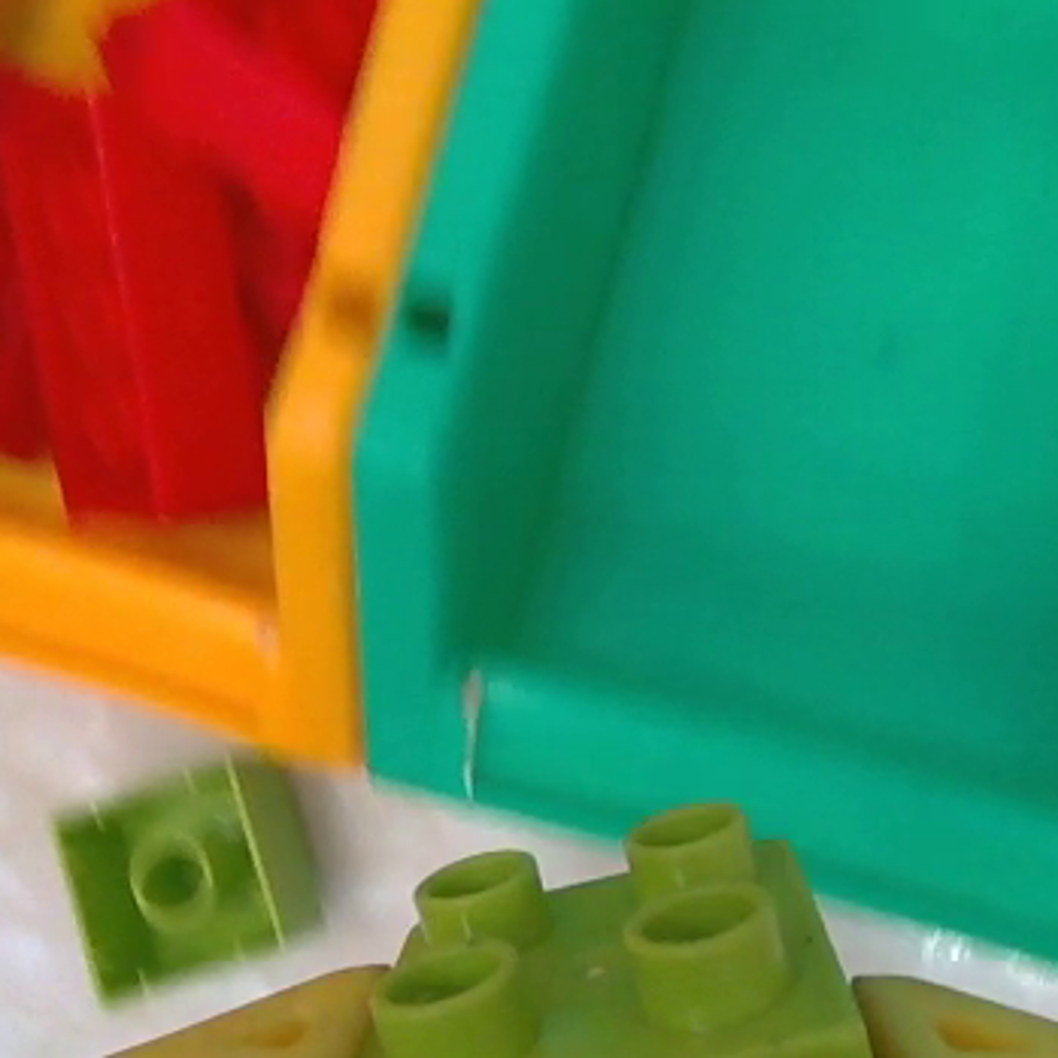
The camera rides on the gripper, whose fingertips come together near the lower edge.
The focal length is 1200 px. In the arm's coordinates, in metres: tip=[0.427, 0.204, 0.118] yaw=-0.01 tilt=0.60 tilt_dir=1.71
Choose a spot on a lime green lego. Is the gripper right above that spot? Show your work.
Lime green lego: pixel (626, 1053)
Going straight down, the gripper lands at: (627, 1036)
Error right in the picture ≈ 0.002 m
Error up in the picture ≈ 0.004 m
Picture right, in the arm's axes = (cos(yaw), sin(yaw)) = (cos(-0.01), sin(-0.01)) = (1.000, -0.010)
Picture up, in the arm's axes = (-sin(yaw), cos(yaw)) = (0.010, 1.000)
Move = error right · picture right + error up · picture up = 0.002 · (1.000, -0.010) + 0.004 · (0.010, 1.000) = (0.002, 0.004) m
Goal = tip + move = (0.427, 0.204) + (0.002, 0.004) = (0.429, 0.208) m
Length of the move = √(0.002² + 0.004²) = 0.004 m
Lined up (within 0.02 m)? 0.004 < 0.02, so yes
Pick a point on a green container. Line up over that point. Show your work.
Green container: pixel (953, 362)
Going straight down, the gripper lands at: (627, 1036)
Error right in the picture ≈ 0.047 m
Error up in the picture ≈ 0.088 m
Picture right, in the arm's axes = (cos(yaw), sin(yaw)) = (cos(-0.01), sin(-0.01)) = (1.000, -0.010)
Picture up, in the arm's axes = (-sin(yaw), cos(yaw)) = (0.010, 1.000)
Move = error right · picture right + error up · picture up = 0.047 · (1.000, -0.010) + 0.088 · (0.010, 1.000) = (0.048, 0.088) m
Goal = tip + move = (0.427, 0.204) + (0.048, 0.088) = (0.475, 0.292) m
Length of the move = √(0.048² + 0.088²) = 0.100 m
Lined up before the move (within 0.02 m)? 0.100 ≥ 0.02, so no
